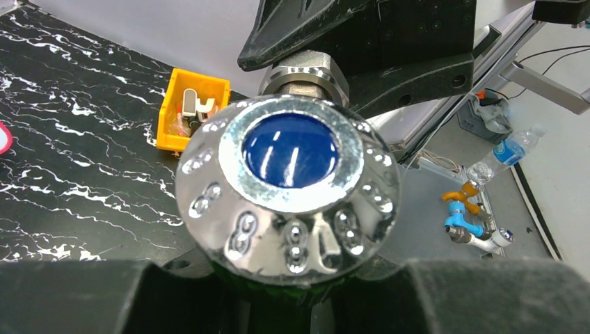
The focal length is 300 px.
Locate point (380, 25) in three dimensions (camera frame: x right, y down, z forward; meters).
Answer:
(0.051, -0.081, 0.167)

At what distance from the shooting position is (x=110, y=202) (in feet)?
1.617

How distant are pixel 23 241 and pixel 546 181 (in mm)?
3009

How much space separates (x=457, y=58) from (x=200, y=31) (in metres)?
0.671

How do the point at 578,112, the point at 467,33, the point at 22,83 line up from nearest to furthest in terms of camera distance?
1. the point at 467,33
2. the point at 22,83
3. the point at 578,112

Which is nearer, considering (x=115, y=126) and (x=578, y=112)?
(x=115, y=126)

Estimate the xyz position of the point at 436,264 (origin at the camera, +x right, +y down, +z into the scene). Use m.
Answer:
(0.017, 0.011, 0.033)

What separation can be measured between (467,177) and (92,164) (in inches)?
36.84

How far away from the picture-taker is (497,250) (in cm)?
69.3

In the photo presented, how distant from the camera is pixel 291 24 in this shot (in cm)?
13.4

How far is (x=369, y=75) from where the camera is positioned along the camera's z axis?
7.12 inches

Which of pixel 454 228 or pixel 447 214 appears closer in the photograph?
pixel 454 228

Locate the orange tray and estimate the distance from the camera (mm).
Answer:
[192,110], 633 mm

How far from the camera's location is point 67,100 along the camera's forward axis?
0.584 m

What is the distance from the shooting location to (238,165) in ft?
0.136

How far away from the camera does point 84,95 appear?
1.982 feet

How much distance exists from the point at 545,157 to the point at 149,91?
2.901 metres

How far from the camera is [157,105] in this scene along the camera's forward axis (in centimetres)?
65.2
